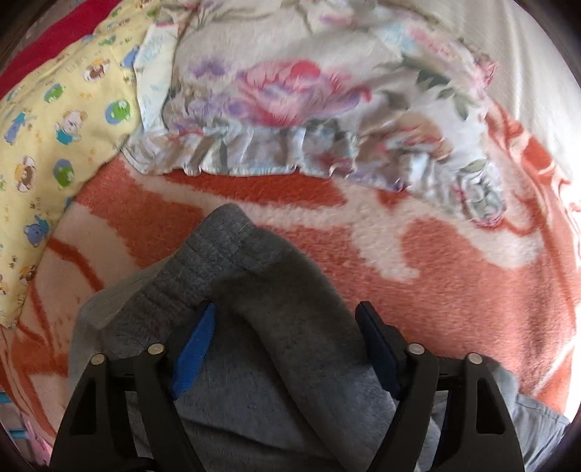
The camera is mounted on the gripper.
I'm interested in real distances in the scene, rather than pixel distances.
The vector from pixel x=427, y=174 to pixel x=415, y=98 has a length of 7.9 cm.
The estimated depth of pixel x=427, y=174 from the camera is 18.5 cm.
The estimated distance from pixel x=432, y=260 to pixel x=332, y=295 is 11.0 cm.
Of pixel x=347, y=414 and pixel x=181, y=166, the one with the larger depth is pixel x=181, y=166.
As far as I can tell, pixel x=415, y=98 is 15.5 cm from the camera.
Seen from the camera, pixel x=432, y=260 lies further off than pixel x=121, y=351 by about 6.8 cm.
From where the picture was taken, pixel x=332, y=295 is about 11.6 cm away.
